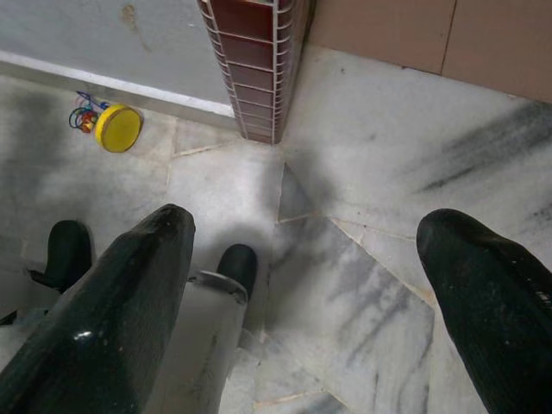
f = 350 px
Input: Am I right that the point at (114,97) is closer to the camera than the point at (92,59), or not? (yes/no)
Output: no
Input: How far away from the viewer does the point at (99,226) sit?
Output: 63.8 centimetres from the camera.
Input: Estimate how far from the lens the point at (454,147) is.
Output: The camera is 65.6 centimetres from the point at (454,147).
